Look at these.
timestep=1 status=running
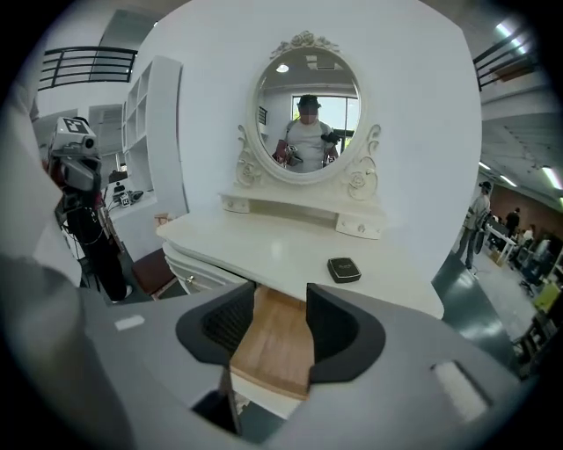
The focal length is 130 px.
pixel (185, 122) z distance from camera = 65 centimetres
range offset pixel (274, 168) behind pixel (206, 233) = 12 centimetres
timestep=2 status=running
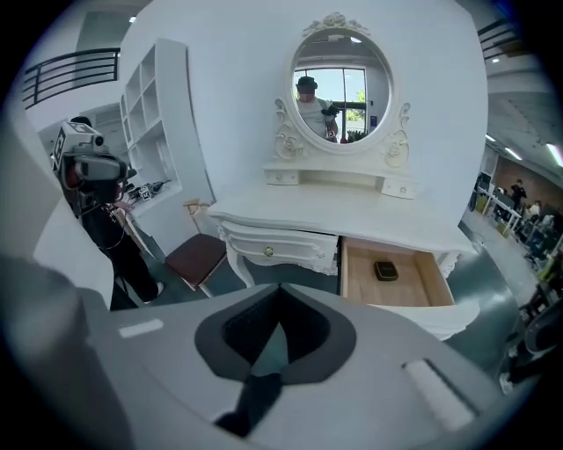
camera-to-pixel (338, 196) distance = 51 centimetres
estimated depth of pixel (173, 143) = 69 centimetres
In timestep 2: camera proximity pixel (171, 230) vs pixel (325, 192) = pixel (325, 192)
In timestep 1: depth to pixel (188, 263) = 32 centimetres
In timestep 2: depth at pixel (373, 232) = 33 centimetres
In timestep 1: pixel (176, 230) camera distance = 42 centimetres
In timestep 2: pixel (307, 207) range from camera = 46 centimetres
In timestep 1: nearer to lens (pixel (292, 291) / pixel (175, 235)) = pixel (292, 291)
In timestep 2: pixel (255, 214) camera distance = 44 centimetres
